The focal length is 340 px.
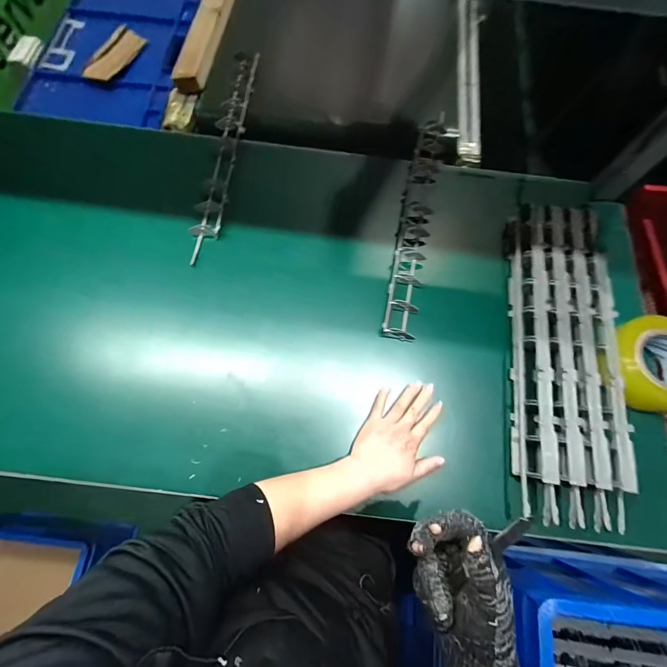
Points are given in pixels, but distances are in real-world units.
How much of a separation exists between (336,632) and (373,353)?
351 mm

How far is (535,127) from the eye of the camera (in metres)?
1.73

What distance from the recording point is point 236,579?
310mm

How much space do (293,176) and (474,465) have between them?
54.4 cm

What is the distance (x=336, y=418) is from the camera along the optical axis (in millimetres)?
537

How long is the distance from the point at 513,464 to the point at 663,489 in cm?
23.0

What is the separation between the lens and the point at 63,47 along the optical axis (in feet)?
2.57

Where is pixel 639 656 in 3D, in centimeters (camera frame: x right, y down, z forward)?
(49.5, 52.1, 55.0)

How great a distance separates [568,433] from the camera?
1.422 feet

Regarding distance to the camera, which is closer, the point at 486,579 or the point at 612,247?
the point at 486,579

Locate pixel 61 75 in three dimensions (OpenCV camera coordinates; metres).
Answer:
(-0.590, -0.560, 0.741)

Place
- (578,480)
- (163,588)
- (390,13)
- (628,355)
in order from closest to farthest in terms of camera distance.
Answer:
(163,588), (578,480), (628,355), (390,13)

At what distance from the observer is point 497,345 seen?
1.706ft

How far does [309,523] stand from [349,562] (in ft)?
0.45

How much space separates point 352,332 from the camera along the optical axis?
56.9 centimetres

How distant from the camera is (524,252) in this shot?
53.0 centimetres

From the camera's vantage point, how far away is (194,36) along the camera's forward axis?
2.201 ft

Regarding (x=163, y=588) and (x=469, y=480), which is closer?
(x=163, y=588)

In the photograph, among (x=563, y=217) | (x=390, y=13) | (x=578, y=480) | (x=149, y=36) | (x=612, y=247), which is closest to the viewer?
(x=578, y=480)

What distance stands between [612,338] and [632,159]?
0.998ft

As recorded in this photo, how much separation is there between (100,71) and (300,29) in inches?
17.00

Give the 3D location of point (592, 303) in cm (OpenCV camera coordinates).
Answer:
(38.2, -4.4, 50.2)

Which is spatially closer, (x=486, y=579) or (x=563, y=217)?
(x=486, y=579)
